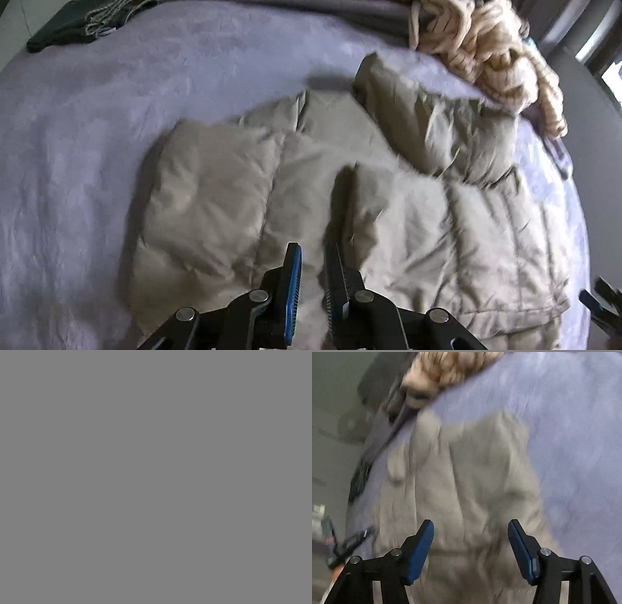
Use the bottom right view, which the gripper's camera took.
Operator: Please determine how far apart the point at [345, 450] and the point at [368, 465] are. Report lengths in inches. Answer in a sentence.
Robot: I'd say 59.1 in.
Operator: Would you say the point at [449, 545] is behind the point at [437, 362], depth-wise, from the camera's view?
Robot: no
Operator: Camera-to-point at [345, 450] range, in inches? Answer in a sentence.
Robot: I'd estimate 64.3 in.
